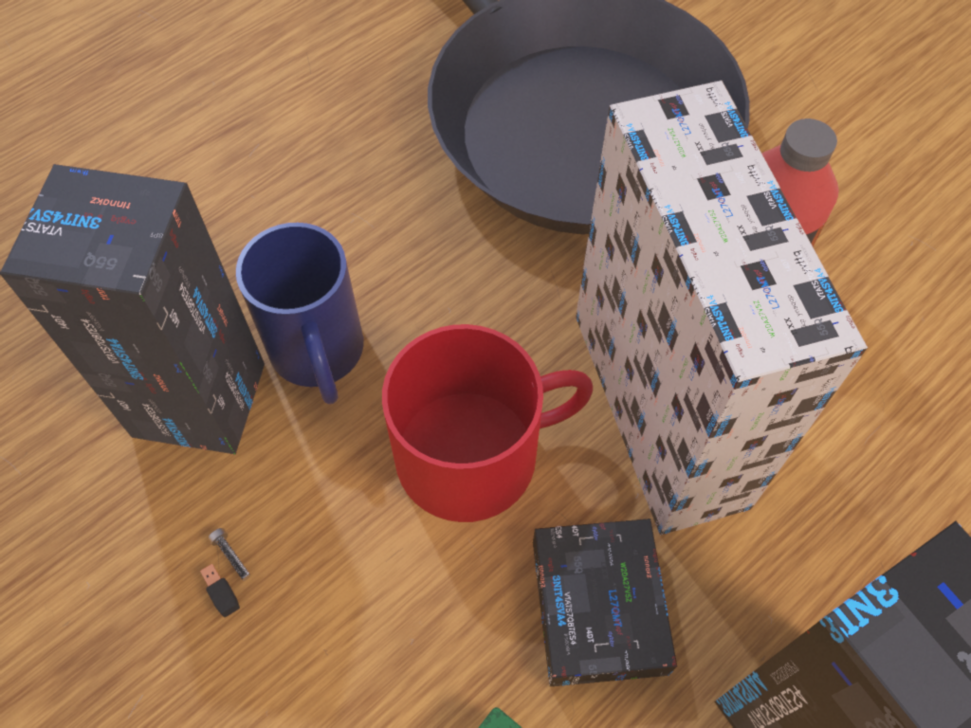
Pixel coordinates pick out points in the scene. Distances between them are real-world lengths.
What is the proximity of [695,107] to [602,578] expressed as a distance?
0.267m

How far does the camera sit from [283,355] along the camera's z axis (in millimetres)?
611

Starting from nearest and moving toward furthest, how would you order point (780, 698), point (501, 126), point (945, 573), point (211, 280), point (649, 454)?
1. point (945, 573)
2. point (780, 698)
3. point (211, 280)
4. point (649, 454)
5. point (501, 126)

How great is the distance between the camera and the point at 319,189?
726 mm

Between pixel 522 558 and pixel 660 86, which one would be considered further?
pixel 660 86

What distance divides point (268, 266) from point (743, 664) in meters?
0.380

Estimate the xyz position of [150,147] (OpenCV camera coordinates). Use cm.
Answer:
(-26.2, -16.9, 74.5)

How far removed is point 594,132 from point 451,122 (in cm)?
11.2

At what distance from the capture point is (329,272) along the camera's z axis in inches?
24.79

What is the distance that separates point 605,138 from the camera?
506mm

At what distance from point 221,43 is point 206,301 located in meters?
0.361

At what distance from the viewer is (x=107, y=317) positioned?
47.7 centimetres

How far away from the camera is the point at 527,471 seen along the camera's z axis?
1.907 ft

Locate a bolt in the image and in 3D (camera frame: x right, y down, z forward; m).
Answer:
(229,552), at (-0.157, 0.115, 0.583)

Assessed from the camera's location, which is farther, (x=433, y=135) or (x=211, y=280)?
(x=433, y=135)

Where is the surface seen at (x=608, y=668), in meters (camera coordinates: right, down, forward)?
(0.068, 0.169, 0.530)

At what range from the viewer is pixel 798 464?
0.618 meters

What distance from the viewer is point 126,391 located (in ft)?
1.830
